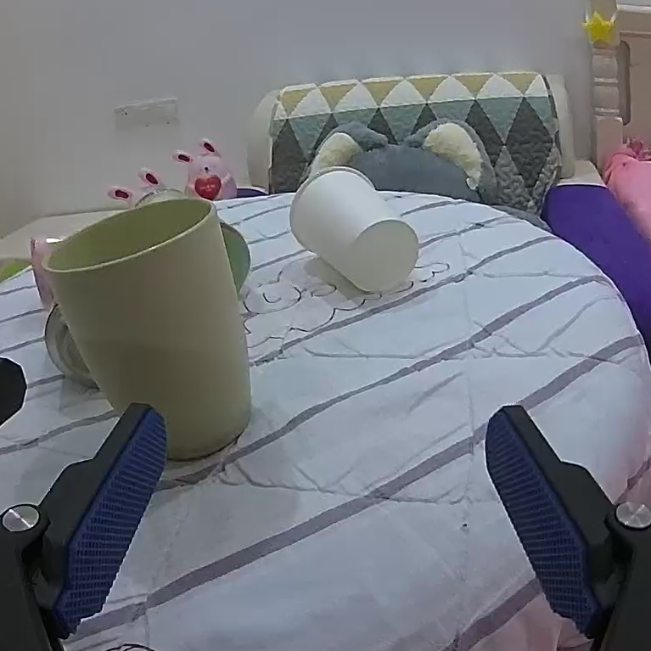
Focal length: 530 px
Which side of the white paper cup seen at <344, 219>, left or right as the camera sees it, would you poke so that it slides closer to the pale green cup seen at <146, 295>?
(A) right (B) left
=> (A)
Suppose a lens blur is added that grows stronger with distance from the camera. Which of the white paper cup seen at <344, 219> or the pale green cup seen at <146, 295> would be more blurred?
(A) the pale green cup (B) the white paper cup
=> (B)
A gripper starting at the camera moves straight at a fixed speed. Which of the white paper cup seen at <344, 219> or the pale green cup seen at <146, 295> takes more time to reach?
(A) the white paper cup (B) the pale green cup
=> (A)
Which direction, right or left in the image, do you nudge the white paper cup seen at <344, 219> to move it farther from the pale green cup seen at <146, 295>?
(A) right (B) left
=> (A)
